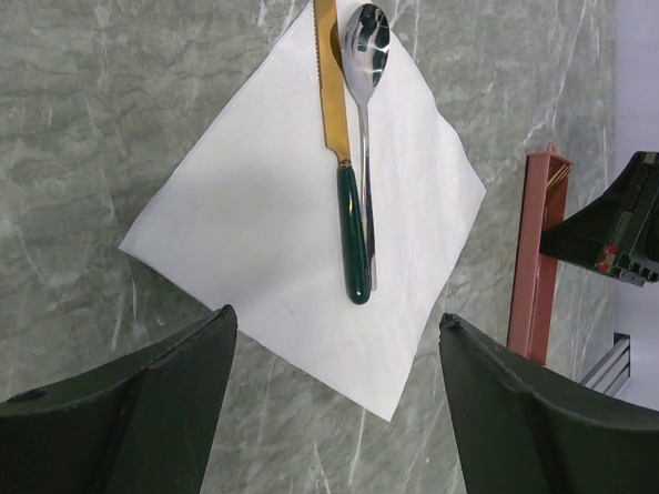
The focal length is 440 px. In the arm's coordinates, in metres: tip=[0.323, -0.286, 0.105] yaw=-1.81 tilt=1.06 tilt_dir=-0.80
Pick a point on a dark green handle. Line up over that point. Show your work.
Dark green handle: pixel (351, 219)
Going straight down, the gripper lands at: (218, 296)
Gap right in the picture ≈ 0.078 m
Gap up in the picture ≈ 0.042 m
Picture right, in the arm's axes = (cos(yaw), sin(yaw)) = (cos(-1.81), sin(-1.81)) = (-0.237, -0.972)
Picture up, in the arm's axes = (-sin(yaw), cos(yaw)) = (0.972, -0.237)
Move = gap right × picture right + gap up × picture up = 0.078 × (-0.237, -0.972) + 0.042 × (0.972, -0.237) = (0.022, -0.086) m
Goal = tip + move = (0.323, -0.286) + (0.022, -0.086) = (0.345, -0.372) m
Length of the move = √(0.022² + (-0.086)²) = 0.089 m
Already lined up (within 0.02 m)? 0.089 ≥ 0.02, so no
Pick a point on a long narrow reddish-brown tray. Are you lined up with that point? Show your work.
Long narrow reddish-brown tray: pixel (548, 169)
Going straight down, the gripper lands at: (218, 296)
Gap right in the picture ≈ 0.303 m
Gap up in the picture ≈ 0.096 m
Picture right, in the arm's axes = (cos(yaw), sin(yaw)) = (cos(-1.81), sin(-1.81)) = (-0.237, -0.972)
Picture up, in the arm's axes = (-sin(yaw), cos(yaw)) = (0.972, -0.237)
Move = gap right × picture right + gap up × picture up = 0.303 × (-0.237, -0.972) + 0.096 × (0.972, -0.237) = (0.022, -0.317) m
Goal = tip + move = (0.323, -0.286) + (0.022, -0.317) = (0.345, -0.603) m
Length of the move = √(0.022² + (-0.317)²) = 0.318 m
Lined up (within 0.02 m)? 0.318 ≥ 0.02, so no
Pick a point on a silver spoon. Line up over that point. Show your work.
Silver spoon: pixel (366, 41)
Going straight down, the gripper lands at: (218, 296)
Gap right in the picture ≈ 0.077 m
Gap up in the picture ≈ 0.140 m
Picture right, in the arm's axes = (cos(yaw), sin(yaw)) = (cos(-1.81), sin(-1.81)) = (-0.237, -0.972)
Picture up, in the arm's axes = (-sin(yaw), cos(yaw)) = (0.972, -0.237)
Move = gap right × picture right + gap up × picture up = 0.077 × (-0.237, -0.972) + 0.140 × (0.972, -0.237) = (0.118, -0.108) m
Goal = tip + move = (0.323, -0.286) + (0.118, -0.108) = (0.441, -0.394) m
Length of the move = √(0.118² + (-0.108)²) = 0.160 m
Already lined up (within 0.02 m)? 0.160 ≥ 0.02, so no
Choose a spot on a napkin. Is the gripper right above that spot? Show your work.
Napkin: pixel (240, 228)
Going straight down, the gripper lands at: (218, 296)
Gap right in the picture ≈ 0.011 m
Gap up in the picture ≈ 0.035 m
Picture right, in the arm's axes = (cos(yaw), sin(yaw)) = (cos(-1.81), sin(-1.81)) = (-0.237, -0.972)
Picture up, in the arm's axes = (-sin(yaw), cos(yaw)) = (0.972, -0.237)
Move = gap right × picture right + gap up × picture up = 0.011 × (-0.237, -0.972) + 0.035 × (0.972, -0.237) = (0.031, -0.019) m
Goal = tip + move = (0.323, -0.286) + (0.031, -0.019) = (0.354, -0.305) m
Length of the move = √(0.031² + (-0.019)²) = 0.036 m
Lined up (within 0.02 m)? 0.036 ≥ 0.02, so no
